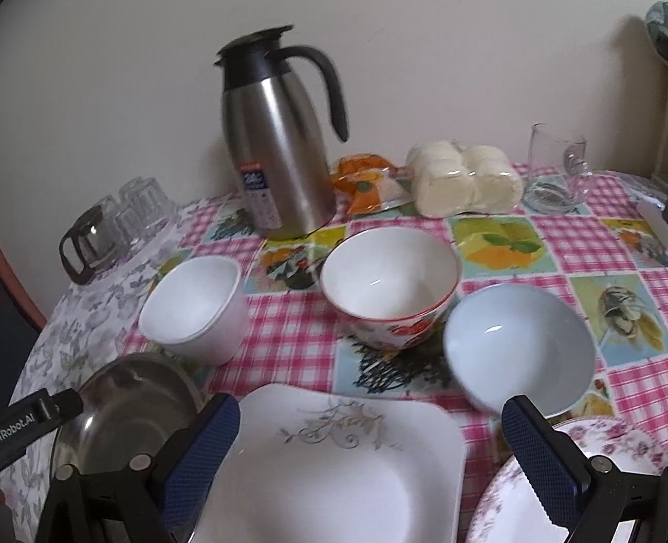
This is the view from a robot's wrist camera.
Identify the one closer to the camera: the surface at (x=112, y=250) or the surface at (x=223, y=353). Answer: the surface at (x=223, y=353)
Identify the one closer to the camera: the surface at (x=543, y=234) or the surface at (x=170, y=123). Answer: the surface at (x=543, y=234)
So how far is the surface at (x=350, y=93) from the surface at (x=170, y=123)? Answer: about 357 millimetres
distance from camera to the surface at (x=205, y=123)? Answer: about 527 millimetres
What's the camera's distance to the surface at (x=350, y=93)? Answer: about 476 millimetres
